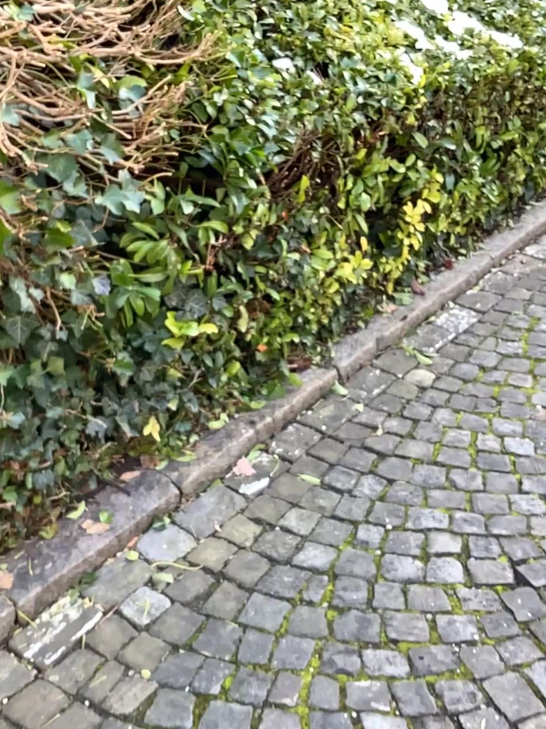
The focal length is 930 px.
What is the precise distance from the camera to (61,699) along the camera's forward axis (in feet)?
6.30

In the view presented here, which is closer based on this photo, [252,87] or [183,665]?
[183,665]

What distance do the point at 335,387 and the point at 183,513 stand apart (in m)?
0.76

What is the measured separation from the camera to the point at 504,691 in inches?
76.1

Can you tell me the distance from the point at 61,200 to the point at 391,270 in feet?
5.32

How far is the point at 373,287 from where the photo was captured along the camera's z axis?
336 cm

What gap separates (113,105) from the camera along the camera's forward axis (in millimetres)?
2367

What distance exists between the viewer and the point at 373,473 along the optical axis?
260 cm

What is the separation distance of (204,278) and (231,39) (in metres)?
0.64

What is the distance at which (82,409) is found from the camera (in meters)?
2.29

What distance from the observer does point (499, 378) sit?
3.05 meters

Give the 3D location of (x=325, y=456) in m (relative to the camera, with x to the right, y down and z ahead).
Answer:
(0.15, 0.26, 2.67)

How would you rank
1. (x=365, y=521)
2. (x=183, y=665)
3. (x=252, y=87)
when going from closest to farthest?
1. (x=183, y=665)
2. (x=365, y=521)
3. (x=252, y=87)

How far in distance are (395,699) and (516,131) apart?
9.23ft

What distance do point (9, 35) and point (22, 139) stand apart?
29 centimetres

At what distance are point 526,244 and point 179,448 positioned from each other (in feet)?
6.87

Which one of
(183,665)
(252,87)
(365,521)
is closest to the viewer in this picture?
(183,665)

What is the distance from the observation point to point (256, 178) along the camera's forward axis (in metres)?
2.67

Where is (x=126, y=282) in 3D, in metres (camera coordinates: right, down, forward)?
(-0.37, -0.21, 2.34)

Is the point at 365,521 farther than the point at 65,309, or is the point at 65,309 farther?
the point at 365,521

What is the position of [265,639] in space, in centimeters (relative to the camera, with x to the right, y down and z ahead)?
(-2, 60, 207)

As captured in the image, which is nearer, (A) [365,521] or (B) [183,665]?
(B) [183,665]

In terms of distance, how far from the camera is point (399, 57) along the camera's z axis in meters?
3.33
